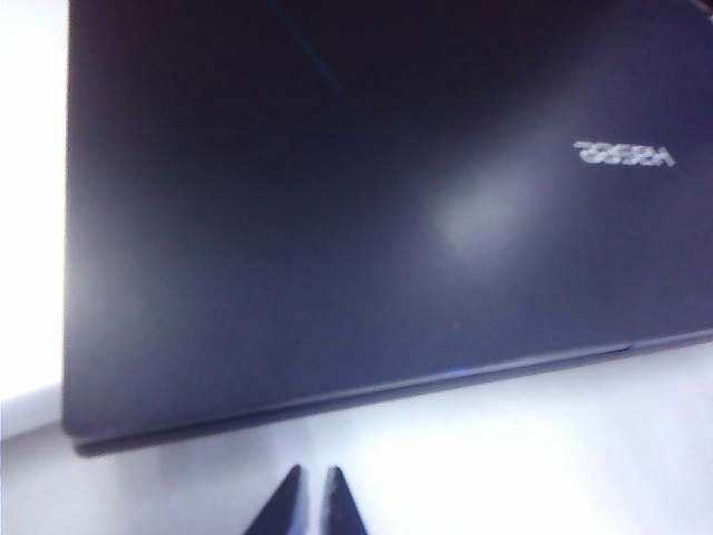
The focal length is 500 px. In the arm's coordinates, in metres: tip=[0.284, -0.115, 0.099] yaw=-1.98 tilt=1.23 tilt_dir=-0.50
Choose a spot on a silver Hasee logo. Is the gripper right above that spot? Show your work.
Silver Hasee logo: pixel (593, 153)
Where the gripper would land: (315, 473)
Error right in the image ≈ 0.094 m
Error up in the image ≈ 0.125 m
Image right, in the arm's axes = (cos(yaw), sin(yaw)) = (cos(-1.98), sin(-1.98)) = (-0.398, -0.917)
Image up, in the arm's axes = (-sin(yaw), cos(yaw)) = (0.917, -0.398)
Move = error right * image right + error up * image up = 0.094 * (-0.398, -0.917) + 0.125 * (0.917, -0.398) = (0.077, -0.136) m
Goal = tip + move = (0.284, -0.115) + (0.077, -0.136) = (0.361, -0.251) m
Length of the move = sqrt(0.077^2 + (-0.136)^2) = 0.156 m
Lined up (within 0.02 m)? 0.156 >= 0.02, so no
